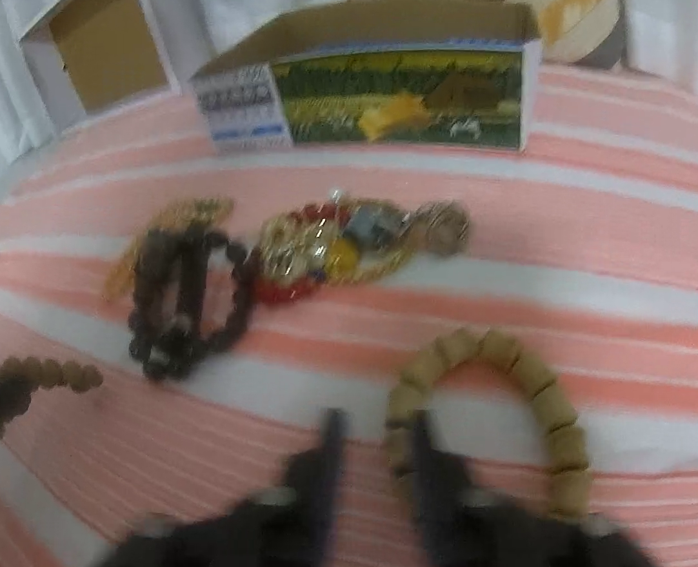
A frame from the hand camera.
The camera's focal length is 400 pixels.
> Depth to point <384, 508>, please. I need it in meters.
~0.121m
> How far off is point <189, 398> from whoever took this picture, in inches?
~6.6in
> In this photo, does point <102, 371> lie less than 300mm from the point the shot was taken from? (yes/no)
Yes
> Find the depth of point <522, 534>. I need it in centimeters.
~5.9cm
